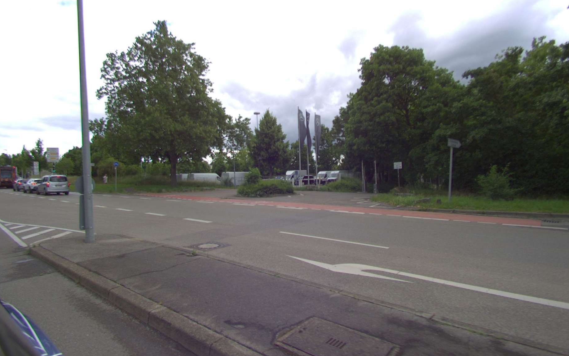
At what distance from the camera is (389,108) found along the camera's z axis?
23.2 meters

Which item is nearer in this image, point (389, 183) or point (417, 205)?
point (417, 205)

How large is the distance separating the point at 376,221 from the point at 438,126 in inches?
591

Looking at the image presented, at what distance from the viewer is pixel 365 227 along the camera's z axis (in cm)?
939

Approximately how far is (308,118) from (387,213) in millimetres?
21830

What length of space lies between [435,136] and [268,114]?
2735 centimetres

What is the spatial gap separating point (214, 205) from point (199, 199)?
6829 millimetres

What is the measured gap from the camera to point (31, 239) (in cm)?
794

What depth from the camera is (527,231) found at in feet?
27.7

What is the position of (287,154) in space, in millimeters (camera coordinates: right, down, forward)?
(418, -3129, 42731)

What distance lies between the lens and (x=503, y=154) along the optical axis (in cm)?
1906

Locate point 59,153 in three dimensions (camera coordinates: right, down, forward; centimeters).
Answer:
(-3459, -366, 4635)

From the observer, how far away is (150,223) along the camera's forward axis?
10.5 m

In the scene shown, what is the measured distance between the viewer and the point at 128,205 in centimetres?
1888

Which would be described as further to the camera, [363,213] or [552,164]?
[552,164]

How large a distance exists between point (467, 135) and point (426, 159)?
12.5 ft

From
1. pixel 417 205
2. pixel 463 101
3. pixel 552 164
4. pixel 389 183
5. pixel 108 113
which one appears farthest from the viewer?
pixel 389 183

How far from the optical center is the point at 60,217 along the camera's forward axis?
13040mm

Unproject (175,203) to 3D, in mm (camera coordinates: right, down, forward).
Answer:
(-7064, 1594, 19768)

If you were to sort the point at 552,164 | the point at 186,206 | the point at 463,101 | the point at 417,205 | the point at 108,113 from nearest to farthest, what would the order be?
the point at 417,205
the point at 186,206
the point at 552,164
the point at 463,101
the point at 108,113

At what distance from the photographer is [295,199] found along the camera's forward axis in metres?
22.6

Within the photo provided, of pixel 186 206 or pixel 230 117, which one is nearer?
pixel 186 206

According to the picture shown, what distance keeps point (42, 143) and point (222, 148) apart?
114 ft
